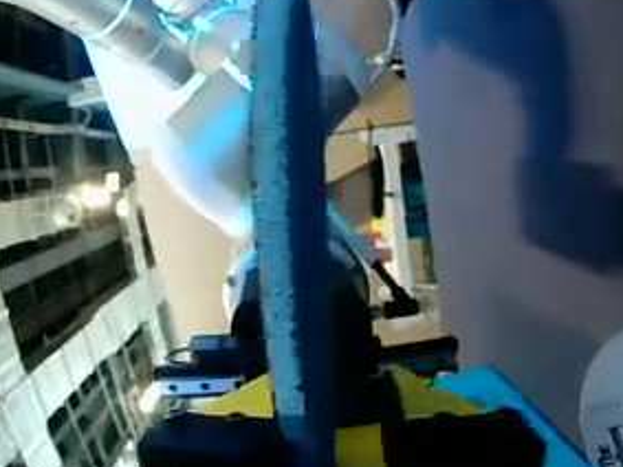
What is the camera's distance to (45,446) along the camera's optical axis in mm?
3996

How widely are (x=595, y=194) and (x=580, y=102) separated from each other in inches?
3.25

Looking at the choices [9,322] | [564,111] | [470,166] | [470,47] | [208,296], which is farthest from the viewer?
[9,322]

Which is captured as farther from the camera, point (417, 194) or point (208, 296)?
point (208, 296)

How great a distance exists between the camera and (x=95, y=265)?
19.560ft

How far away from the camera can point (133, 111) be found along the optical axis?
1.882 metres

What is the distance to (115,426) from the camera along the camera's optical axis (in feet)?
17.913

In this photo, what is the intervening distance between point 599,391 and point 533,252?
1.323 feet

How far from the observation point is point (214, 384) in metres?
0.196

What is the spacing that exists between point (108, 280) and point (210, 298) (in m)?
4.380

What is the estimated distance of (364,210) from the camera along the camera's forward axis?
6.426 feet

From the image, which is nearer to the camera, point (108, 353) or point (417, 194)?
point (417, 194)

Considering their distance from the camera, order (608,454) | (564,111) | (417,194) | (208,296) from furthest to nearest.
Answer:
(208,296)
(417,194)
(564,111)
(608,454)

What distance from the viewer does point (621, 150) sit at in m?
0.300

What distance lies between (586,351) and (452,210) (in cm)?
43.9

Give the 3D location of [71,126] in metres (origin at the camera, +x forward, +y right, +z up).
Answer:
(5.740, -3.357, 1.403)

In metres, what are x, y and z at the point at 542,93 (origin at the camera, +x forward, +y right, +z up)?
(0.407, 0.229, 0.136)

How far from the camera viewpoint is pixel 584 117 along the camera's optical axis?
1.129ft

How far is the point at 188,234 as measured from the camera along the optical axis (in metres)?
2.382

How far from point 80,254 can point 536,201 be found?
6.107m

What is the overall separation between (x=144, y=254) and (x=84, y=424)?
266.5 cm

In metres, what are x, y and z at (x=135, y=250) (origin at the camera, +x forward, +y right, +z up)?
(6.550, -2.602, -0.278)

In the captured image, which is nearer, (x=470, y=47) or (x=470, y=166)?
(x=470, y=47)
